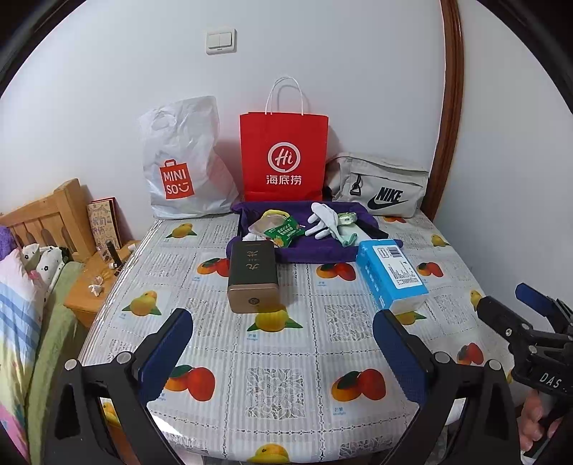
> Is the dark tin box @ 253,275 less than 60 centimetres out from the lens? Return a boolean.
True
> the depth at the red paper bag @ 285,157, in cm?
54.9 centimetres
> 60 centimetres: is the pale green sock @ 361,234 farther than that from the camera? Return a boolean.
False
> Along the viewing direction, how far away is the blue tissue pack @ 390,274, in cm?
36.1 centimetres
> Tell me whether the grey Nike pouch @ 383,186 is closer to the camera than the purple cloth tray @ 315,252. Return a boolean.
False
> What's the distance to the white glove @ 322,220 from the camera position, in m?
0.485 metres
